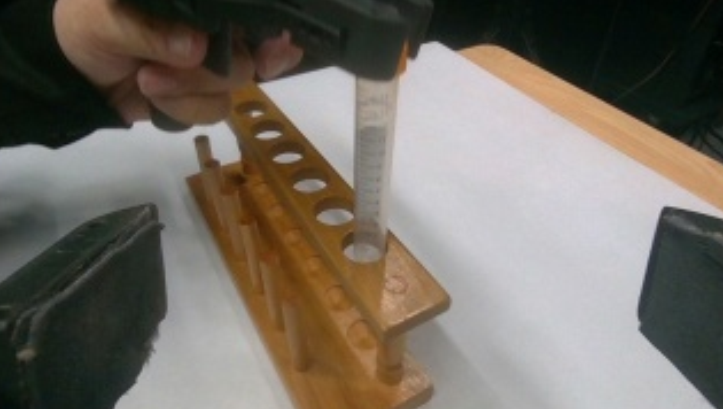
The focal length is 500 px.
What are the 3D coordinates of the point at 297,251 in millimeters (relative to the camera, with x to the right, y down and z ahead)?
(-43, 31, 331)

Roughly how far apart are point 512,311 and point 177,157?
1.010 ft

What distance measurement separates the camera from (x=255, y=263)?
11.10 inches

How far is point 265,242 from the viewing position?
1.135 ft

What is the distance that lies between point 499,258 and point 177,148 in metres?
0.296

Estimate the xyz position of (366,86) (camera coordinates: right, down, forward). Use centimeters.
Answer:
(0.2, -4.5, 18.8)

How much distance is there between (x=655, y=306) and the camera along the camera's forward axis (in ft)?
0.277

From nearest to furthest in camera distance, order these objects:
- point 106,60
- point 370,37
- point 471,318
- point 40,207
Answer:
1. point 370,37
2. point 106,60
3. point 471,318
4. point 40,207

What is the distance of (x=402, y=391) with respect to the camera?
26.0 centimetres

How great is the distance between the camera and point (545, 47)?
5.036 ft

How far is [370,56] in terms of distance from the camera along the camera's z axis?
167 mm

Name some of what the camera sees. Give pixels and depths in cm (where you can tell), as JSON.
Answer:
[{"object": "wooden rack", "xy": [324, 302], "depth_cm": 30.1}, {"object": "clear tube", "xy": [372, 168]}]

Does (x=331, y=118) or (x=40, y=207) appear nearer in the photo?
(x=40, y=207)

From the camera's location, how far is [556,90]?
1.922 ft

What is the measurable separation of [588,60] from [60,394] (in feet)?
5.366

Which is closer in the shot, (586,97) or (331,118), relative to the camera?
(331,118)

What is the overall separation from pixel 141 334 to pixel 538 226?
1.129ft

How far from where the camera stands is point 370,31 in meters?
0.162
